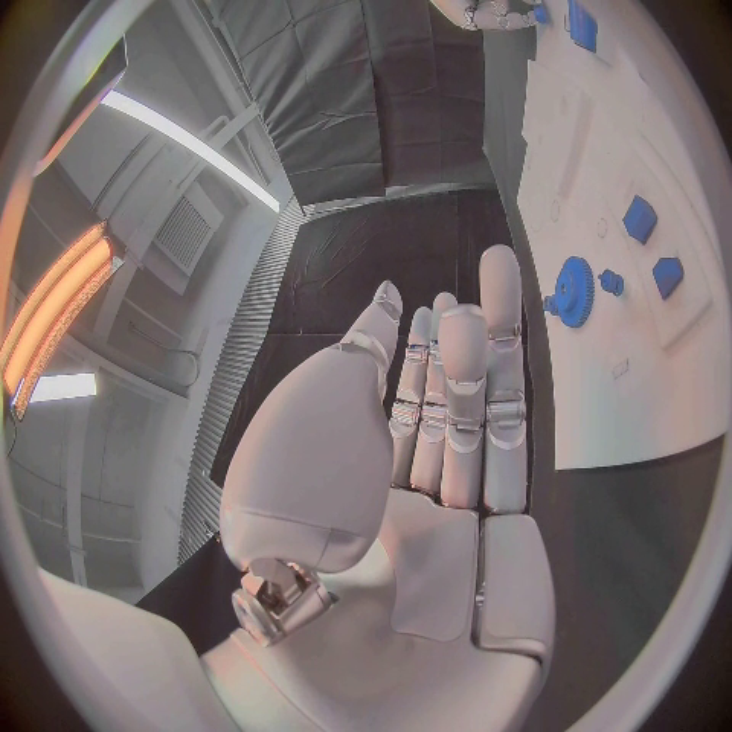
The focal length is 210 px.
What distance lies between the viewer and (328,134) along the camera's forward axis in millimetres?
862

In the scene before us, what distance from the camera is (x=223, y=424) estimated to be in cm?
110.4

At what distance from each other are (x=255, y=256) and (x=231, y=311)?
446mm

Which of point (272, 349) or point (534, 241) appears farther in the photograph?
point (272, 349)

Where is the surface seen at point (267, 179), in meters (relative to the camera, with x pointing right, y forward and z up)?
(-1.360, 2.143, 1.990)

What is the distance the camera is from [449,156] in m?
0.833

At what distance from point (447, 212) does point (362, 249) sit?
47.2 cm

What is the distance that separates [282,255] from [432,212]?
1.034m

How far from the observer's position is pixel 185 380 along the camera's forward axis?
1.441 metres

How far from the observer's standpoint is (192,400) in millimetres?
1348

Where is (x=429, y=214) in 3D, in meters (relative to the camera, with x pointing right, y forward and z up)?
(0.309, 0.941, 0.628)

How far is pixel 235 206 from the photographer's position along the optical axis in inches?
80.30

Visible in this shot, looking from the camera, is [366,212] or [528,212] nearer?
[528,212]

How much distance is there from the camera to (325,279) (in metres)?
1.066

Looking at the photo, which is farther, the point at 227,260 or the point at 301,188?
the point at 227,260

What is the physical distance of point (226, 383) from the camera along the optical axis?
47.05 inches

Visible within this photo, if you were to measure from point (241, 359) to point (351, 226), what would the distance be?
958mm

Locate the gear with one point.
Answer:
[574, 292]
